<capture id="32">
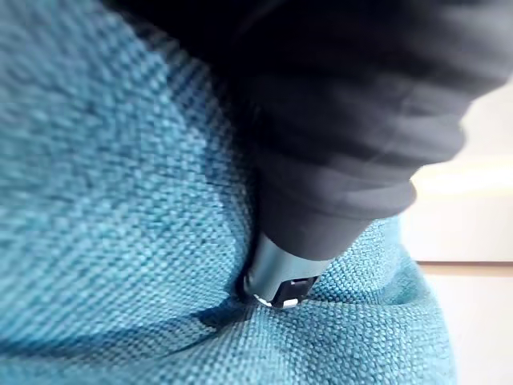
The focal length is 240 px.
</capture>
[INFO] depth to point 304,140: 2.6 inches
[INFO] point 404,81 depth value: 2.2 inches
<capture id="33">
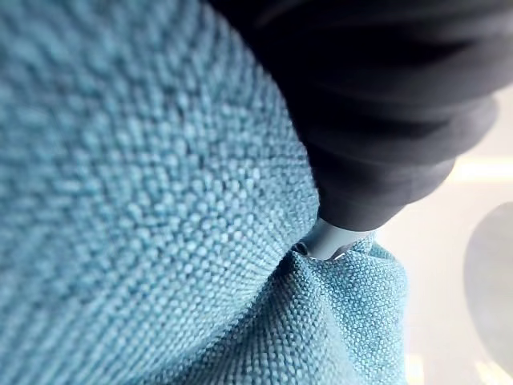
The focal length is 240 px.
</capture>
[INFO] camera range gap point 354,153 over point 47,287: 1.0 inches
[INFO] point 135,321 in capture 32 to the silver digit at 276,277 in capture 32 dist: 1.8 inches
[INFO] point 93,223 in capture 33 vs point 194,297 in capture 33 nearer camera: point 93,223 in capture 33
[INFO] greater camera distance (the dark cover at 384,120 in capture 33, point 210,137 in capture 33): the dark cover at 384,120 in capture 33
